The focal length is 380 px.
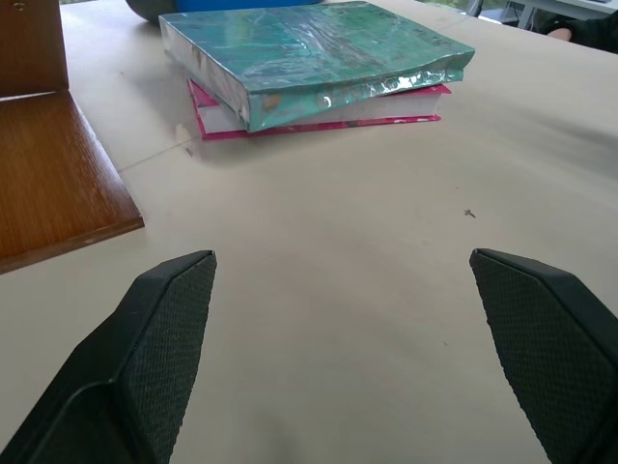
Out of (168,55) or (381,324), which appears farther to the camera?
(168,55)

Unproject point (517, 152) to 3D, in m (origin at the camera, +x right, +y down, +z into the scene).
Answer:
(0.179, -0.070, 0.325)

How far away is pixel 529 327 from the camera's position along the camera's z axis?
7.6 centimetres

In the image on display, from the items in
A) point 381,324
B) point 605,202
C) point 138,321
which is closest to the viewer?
point 138,321

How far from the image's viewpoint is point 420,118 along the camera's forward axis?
1.145 ft

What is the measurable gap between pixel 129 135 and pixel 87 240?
0.113m

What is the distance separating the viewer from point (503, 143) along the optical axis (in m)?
0.335

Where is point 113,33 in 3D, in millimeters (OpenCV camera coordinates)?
(-227, -232, 435)

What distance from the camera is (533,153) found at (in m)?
0.326

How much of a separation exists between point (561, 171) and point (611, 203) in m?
0.043

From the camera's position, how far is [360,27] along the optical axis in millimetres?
360

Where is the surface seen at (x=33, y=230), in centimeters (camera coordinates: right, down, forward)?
(-14.6, -0.1, 19.8)

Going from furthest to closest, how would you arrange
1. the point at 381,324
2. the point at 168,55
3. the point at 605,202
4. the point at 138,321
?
the point at 168,55, the point at 605,202, the point at 381,324, the point at 138,321

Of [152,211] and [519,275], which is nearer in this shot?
[519,275]

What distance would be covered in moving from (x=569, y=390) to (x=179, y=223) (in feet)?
0.660

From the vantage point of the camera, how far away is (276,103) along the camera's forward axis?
0.252 metres

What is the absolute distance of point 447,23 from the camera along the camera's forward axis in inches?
24.05

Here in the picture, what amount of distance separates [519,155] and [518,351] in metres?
0.291

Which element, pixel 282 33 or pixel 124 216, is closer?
pixel 124 216

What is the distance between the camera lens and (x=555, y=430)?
6.8cm

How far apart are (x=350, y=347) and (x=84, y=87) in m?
0.327

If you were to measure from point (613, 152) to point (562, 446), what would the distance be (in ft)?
1.224

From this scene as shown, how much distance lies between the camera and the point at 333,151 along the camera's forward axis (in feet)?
0.979
